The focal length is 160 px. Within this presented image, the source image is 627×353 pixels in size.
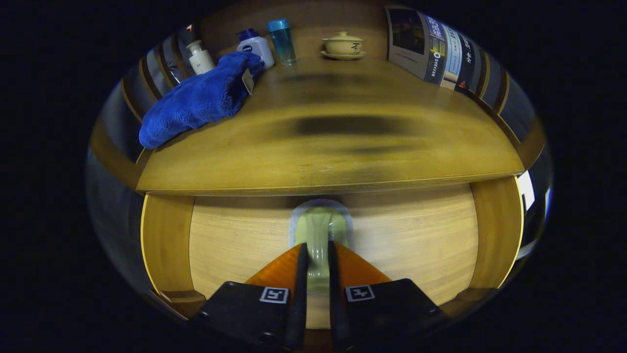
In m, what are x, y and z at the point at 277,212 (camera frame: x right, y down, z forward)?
(-0.053, 0.044, 0.204)

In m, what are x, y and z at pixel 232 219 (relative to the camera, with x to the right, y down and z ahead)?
(-0.125, 0.061, 0.203)

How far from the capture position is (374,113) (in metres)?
0.111

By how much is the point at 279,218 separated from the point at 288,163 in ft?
0.419

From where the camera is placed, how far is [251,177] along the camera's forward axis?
94 mm

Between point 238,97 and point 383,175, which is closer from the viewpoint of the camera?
point 383,175

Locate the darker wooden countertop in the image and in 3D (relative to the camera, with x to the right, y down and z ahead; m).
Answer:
[343, 162], at (0.014, -0.014, 0.092)

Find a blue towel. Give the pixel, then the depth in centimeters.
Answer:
(196, 101), 8.8 centimeters

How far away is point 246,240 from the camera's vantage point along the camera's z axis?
0.190m

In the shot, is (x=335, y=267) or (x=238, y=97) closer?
(x=335, y=267)

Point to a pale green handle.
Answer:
(321, 225)

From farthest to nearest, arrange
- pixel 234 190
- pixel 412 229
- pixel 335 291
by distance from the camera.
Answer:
pixel 412 229
pixel 234 190
pixel 335 291

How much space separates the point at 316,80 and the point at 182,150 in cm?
17.4

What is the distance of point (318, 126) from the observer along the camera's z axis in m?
0.108

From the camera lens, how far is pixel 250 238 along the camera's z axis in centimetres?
19.1

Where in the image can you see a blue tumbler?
[282, 41]

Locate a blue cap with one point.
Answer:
(248, 34)

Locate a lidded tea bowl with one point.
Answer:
[343,44]

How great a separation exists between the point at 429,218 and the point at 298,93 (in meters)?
0.238

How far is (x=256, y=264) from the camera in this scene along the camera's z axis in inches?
6.87

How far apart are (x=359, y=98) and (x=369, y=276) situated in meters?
0.161

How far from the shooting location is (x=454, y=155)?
86 mm

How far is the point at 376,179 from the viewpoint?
8.5 centimetres
